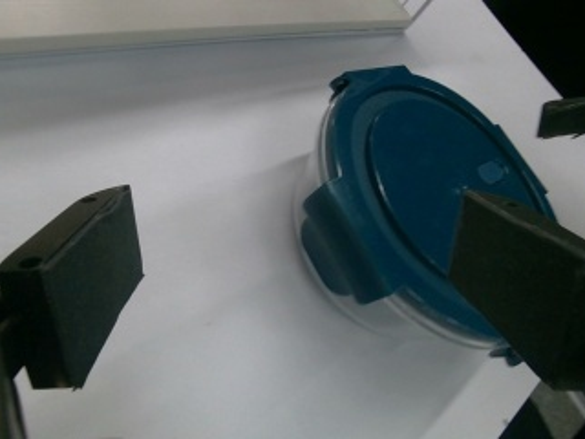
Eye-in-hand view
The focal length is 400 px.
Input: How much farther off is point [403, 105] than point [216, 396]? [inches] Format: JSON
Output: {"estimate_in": 1.5}
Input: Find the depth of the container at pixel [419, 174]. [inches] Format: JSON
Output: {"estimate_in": 7.3}
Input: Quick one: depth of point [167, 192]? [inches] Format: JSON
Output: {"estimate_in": 7.9}
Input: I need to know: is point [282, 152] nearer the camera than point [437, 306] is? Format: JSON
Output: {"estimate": false}
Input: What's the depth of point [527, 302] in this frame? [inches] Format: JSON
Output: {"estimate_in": 3.2}
